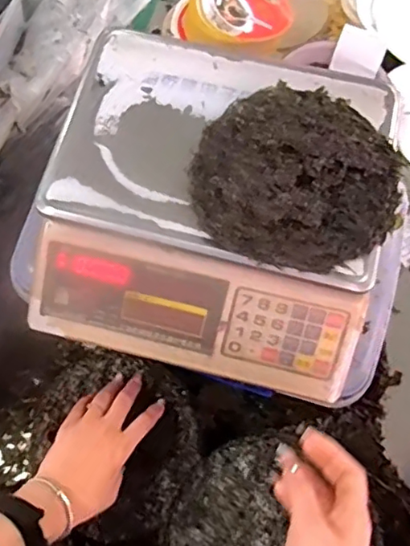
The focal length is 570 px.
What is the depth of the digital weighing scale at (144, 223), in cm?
58.3
